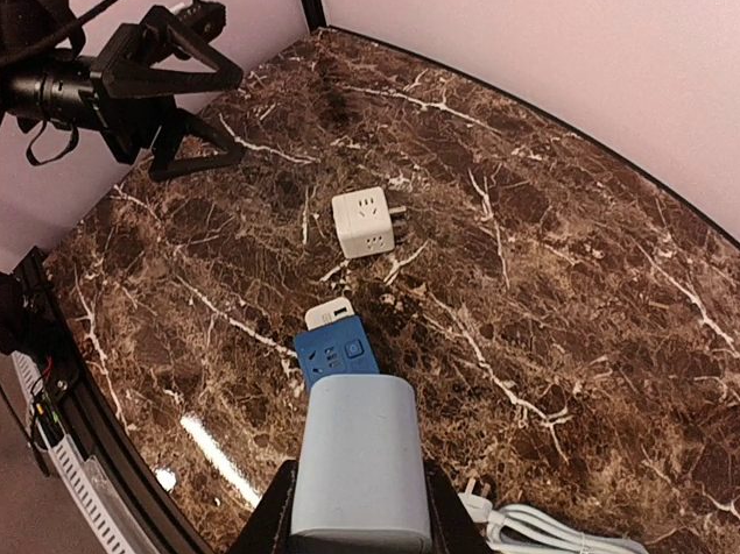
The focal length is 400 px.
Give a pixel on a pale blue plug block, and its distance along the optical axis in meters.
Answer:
(353,452), 0.076 meters

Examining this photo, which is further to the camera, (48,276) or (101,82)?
(48,276)

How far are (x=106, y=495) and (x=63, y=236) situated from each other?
19.01 inches

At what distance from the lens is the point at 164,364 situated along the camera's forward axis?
0.423 meters

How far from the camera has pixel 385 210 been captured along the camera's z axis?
0.413m

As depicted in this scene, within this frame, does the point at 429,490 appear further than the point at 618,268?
No

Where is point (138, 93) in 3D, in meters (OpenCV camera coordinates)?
(-0.134, -0.107, 0.188)

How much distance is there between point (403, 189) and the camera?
0.493 m

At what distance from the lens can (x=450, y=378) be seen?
1.264ft

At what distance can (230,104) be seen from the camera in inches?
24.42

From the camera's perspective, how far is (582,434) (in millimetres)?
342

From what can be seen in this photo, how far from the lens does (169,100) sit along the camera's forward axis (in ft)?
0.902

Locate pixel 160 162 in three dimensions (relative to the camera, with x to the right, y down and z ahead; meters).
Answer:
(-0.166, -0.091, 0.279)

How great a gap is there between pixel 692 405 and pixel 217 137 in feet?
1.808

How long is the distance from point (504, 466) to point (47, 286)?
690 mm

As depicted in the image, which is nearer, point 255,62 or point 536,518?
point 536,518

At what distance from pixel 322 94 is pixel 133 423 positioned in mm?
549

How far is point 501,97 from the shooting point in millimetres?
553
